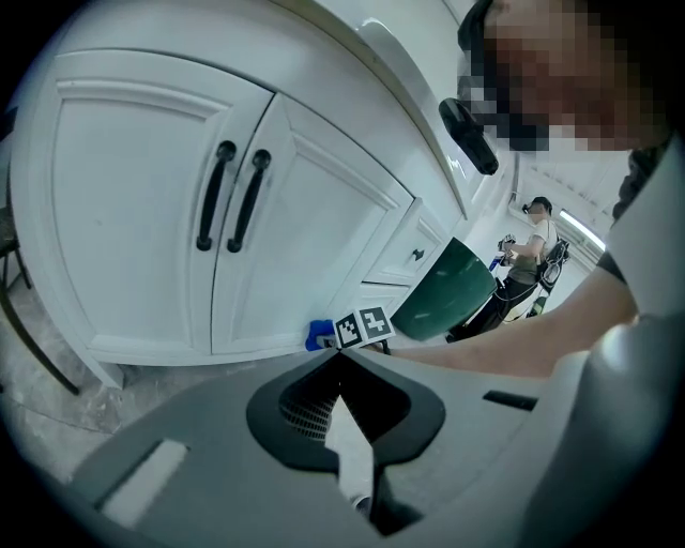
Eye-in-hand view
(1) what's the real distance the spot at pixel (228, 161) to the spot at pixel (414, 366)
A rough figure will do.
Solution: 23cm.
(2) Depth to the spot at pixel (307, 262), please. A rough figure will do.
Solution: 27cm.
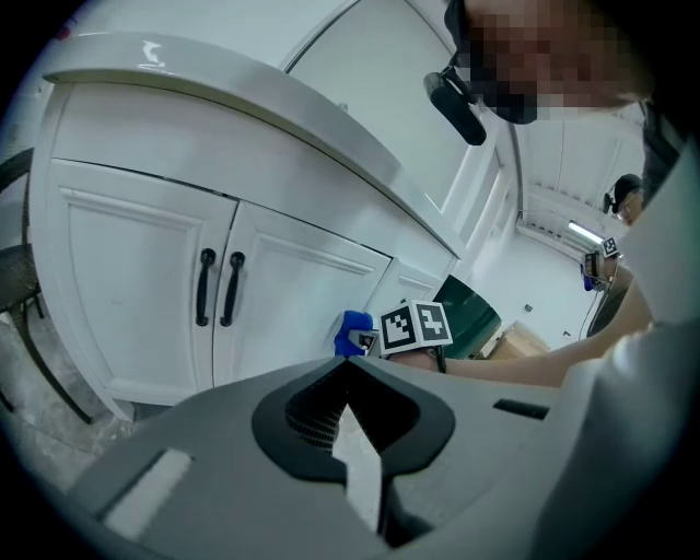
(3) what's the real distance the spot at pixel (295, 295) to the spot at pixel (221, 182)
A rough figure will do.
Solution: 20cm.
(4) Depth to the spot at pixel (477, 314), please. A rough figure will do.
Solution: 65cm.
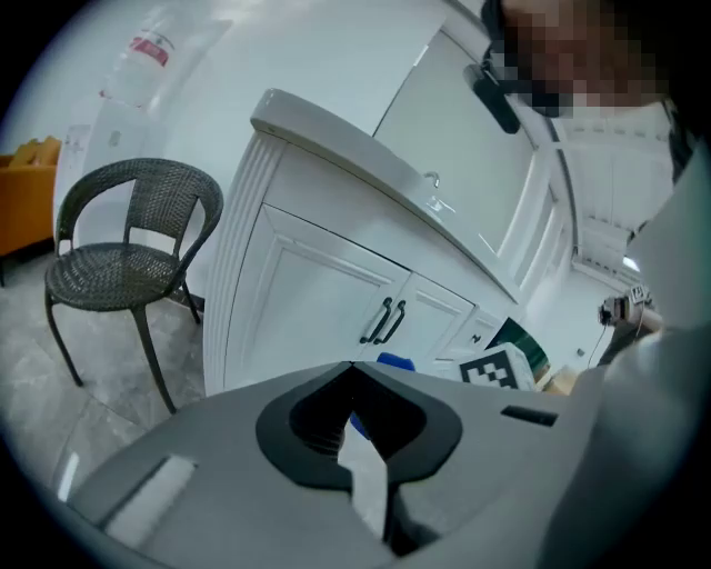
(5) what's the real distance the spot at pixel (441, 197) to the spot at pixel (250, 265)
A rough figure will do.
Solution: 33cm.
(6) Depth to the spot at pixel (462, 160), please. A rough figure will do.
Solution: 98cm.
